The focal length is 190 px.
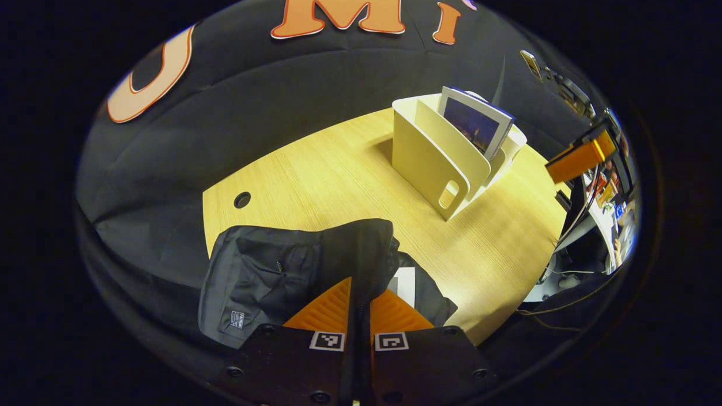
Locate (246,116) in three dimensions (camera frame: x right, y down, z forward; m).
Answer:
(-0.292, -0.260, 0.371)

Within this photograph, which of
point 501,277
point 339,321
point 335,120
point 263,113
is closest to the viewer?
point 339,321

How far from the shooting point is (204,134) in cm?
32.7

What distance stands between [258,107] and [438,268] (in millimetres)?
594

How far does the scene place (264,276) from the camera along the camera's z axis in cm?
27.7

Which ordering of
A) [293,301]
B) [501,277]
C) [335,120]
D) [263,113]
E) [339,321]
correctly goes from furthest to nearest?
[335,120] → [263,113] → [501,277] → [293,301] → [339,321]

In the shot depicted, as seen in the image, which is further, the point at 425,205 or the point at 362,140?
the point at 362,140

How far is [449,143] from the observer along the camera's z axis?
360 mm

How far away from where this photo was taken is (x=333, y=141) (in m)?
0.550

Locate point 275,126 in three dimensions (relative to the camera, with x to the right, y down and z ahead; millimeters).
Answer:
(-242, -253, 456)

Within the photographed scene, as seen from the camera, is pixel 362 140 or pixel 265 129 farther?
pixel 362 140

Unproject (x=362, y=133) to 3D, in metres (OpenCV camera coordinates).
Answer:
(0.005, -0.255, 0.570)

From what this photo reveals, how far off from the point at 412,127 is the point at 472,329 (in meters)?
0.471

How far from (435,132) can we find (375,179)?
0.195m

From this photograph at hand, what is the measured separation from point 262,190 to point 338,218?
0.236 metres

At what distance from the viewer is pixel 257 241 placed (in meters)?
0.308

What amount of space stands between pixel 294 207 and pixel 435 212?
1.061 feet

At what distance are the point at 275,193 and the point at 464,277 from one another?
492 millimetres

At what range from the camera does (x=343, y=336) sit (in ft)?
0.212

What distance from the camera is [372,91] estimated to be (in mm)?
520

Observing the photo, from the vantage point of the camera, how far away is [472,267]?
319 mm

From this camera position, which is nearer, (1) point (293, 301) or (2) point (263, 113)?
(1) point (293, 301)

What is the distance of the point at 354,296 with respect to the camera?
0.112 metres
